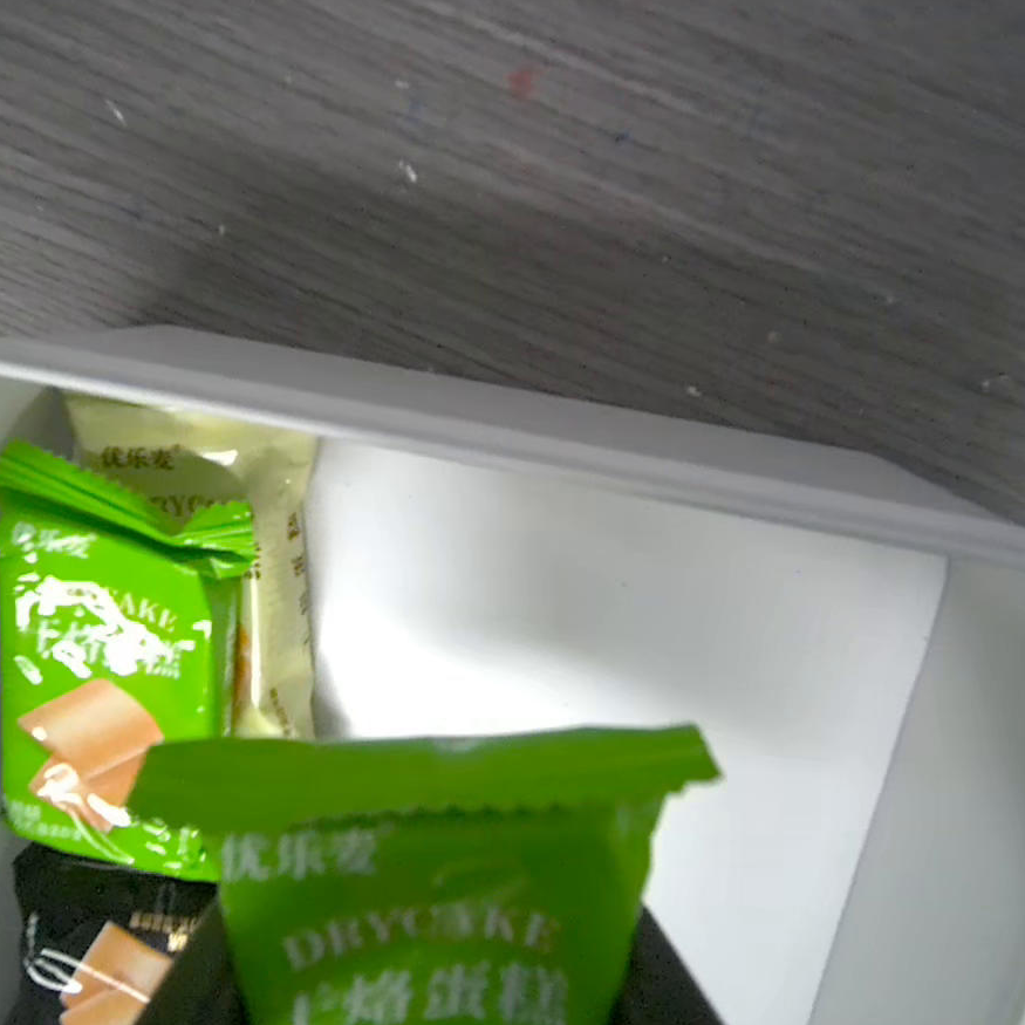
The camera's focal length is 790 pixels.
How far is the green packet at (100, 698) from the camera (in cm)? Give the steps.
Real size ≈ 7.1 cm
Edges: (80, 855), (128, 488)
Size in the image = sqrt((128 - 80)^2 + (855 - 488)^2) = 370 px
Depth = focal length * real size / size in the image = 790 * 7.1 / 370 = 15.2 cm
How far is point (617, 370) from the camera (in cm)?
15.7
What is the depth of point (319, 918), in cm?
6.9
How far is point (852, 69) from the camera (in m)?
0.140
